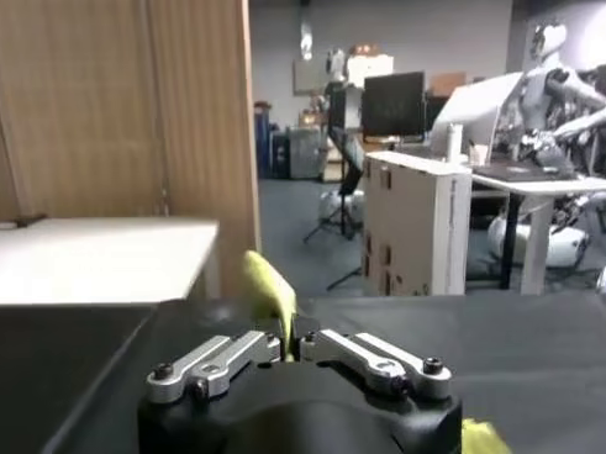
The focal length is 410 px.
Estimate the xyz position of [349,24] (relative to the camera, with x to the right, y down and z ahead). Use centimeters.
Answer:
(75.8, -333.7, 674.1)

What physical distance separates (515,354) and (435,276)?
81.6 centimetres

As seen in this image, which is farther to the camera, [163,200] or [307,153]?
[307,153]

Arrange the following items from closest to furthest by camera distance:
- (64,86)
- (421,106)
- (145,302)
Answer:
(145,302) < (64,86) < (421,106)

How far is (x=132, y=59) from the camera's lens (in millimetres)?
1251

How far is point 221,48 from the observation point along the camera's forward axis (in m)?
0.992

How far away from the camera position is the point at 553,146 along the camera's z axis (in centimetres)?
255.0

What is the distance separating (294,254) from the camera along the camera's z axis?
316.7cm

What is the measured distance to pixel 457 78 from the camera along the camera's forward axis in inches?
269.79

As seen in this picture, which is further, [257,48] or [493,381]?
[257,48]

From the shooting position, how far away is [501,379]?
44.7cm

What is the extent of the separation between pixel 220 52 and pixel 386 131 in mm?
1376

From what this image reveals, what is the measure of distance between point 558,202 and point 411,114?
998 millimetres

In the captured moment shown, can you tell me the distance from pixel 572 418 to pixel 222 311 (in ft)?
1.376

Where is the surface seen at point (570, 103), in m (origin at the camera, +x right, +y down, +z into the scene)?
(1.660, -0.771, 2.653)

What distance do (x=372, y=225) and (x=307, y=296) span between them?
0.823 m

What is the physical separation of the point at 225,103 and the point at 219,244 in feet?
1.342

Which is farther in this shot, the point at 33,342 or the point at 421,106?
the point at 421,106

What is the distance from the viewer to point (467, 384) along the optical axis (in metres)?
0.440

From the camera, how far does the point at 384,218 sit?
5.416 ft

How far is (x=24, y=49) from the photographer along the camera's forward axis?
3.823ft

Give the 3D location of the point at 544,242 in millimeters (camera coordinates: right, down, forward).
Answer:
(880, 56, 1551)

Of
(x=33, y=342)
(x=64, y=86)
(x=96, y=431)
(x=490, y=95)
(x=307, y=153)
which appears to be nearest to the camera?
(x=96, y=431)
